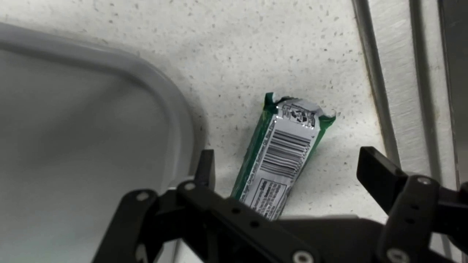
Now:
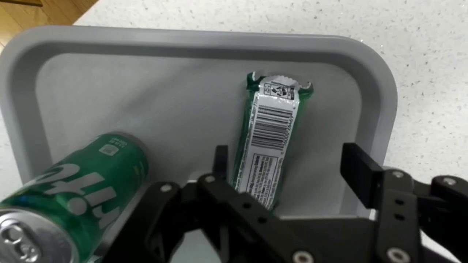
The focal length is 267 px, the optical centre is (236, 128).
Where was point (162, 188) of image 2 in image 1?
on the gripper
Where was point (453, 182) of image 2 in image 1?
on the gripper
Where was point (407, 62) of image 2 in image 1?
[219, 93]
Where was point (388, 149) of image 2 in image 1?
hidden
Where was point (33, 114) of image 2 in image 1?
out of view
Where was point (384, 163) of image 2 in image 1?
hidden
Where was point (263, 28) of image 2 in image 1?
[47, 21]
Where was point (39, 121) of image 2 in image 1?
out of view
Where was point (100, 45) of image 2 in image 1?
out of view
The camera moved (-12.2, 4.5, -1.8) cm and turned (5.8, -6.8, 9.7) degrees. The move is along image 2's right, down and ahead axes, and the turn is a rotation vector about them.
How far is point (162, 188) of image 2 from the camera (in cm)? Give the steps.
Same point in image 1: it moves with the camera, so can't triangulate
Estimated depth ≈ 11.3 cm
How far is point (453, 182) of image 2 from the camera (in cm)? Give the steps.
Same point in image 1: it moves with the camera, so can't triangulate
Estimated depth ≈ 11.2 cm
